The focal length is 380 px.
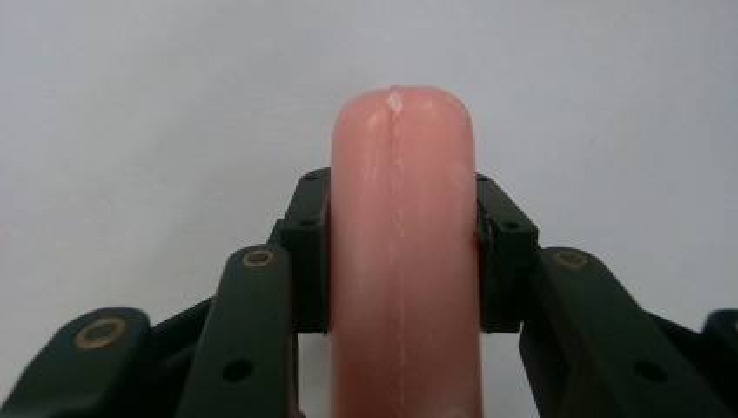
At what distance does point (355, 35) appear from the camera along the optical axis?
0.151m

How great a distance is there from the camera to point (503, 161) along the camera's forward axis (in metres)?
0.147

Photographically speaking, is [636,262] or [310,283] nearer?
[310,283]

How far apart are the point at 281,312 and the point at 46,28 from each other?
0.164 m

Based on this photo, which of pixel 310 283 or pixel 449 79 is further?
pixel 449 79

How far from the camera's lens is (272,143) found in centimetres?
14.2

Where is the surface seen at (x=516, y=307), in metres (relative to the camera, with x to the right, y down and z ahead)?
(0.031, 0.021, 0.078)

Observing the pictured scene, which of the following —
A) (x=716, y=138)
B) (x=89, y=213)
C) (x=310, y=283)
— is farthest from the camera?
(x=716, y=138)

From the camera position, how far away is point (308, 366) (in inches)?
4.91

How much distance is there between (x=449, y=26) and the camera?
15.4 cm

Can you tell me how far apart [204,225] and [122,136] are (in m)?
0.046

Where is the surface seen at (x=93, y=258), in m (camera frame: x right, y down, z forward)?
(-0.096, 0.018, 0.131)

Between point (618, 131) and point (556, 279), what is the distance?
0.118 m

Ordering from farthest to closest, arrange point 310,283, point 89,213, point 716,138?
point 716,138 → point 89,213 → point 310,283

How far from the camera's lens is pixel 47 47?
144mm

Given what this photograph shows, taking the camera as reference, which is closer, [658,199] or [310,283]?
[310,283]

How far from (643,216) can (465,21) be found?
106 mm

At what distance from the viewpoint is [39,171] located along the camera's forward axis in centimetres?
13.5

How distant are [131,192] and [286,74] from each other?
0.237ft

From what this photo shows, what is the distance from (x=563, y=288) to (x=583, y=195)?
0.098m

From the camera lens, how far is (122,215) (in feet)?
0.439

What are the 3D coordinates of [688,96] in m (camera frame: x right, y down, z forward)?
(0.135, -0.047, 0.157)

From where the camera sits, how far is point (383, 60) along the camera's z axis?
15.0 centimetres
